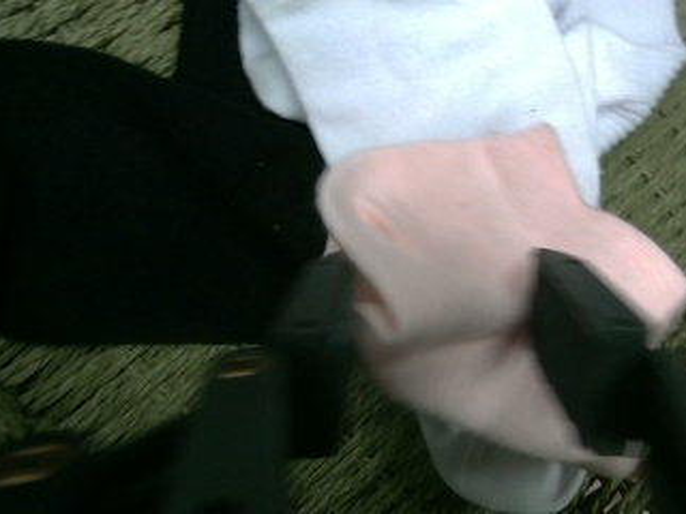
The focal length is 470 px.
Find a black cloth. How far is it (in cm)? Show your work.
Position in the image: (138, 232)
Endpoints: (133, 68), (137, 342)
Span in pixels = sqrt((137 - 133)^2 + (342 - 68)^2) = 274 px
Actual span: about 7.5 cm
Depth = focal length * actual span / span in pixels = 470 * 7.5 / 274 = 12.9 cm
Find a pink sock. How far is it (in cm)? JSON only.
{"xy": [440, 208], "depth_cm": 10.1}
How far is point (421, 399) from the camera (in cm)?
9.7
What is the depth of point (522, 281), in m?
0.10
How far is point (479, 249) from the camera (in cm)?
9.9
